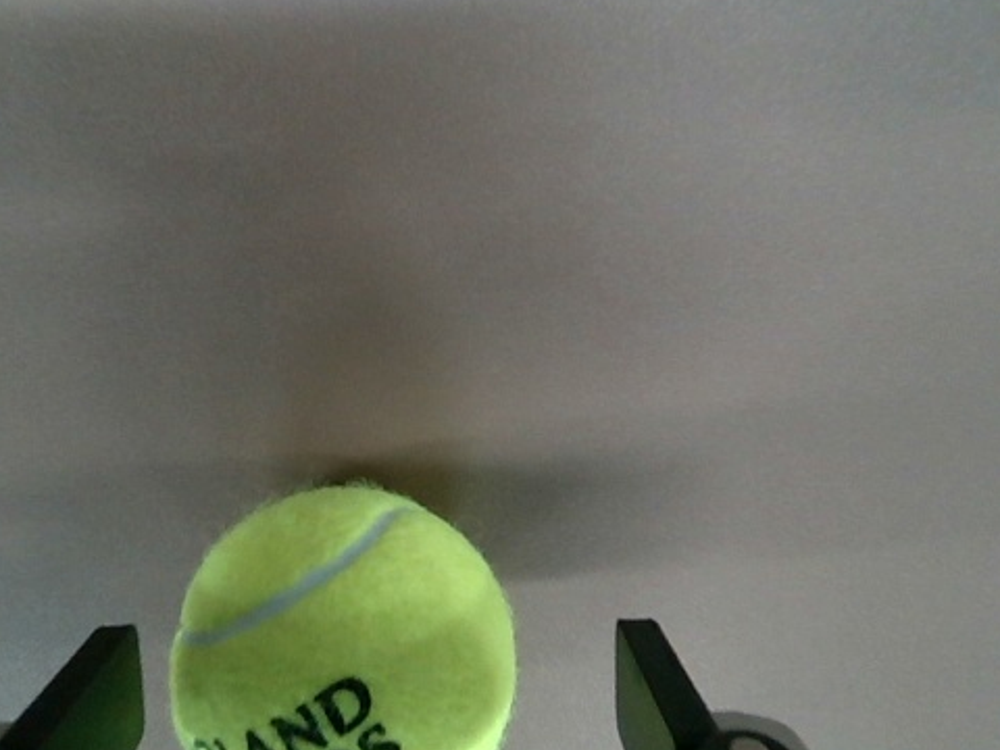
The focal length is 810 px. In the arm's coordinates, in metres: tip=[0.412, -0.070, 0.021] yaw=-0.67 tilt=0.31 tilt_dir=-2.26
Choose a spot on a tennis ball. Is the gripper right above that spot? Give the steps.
Tennis ball: pixel (346, 642)
Going straight down, the gripper lands at: (379, 636)
Error right in the image: about -0.003 m
Error up in the image: about 0.023 m
Image right, in the arm's axes = (cos(yaw), sin(yaw)) = (cos(-0.67), sin(-0.67)) = (0.784, -0.621)
Image up, in the arm's axes = (-sin(yaw), cos(yaw)) = (0.621, 0.784)
Move = error right * image right + error up * image up = -0.003 * (0.784, -0.621) + 0.023 * (0.621, 0.784) = (0.012, 0.020) m
Target = tip + move = (0.412, -0.070) + (0.012, 0.020) = (0.424, -0.050) m
Distance to move = sqrt(0.012^2 + 0.020^2) = 0.023 m
Lined up (within 0.02 m)? 0.023 >= 0.02, so no
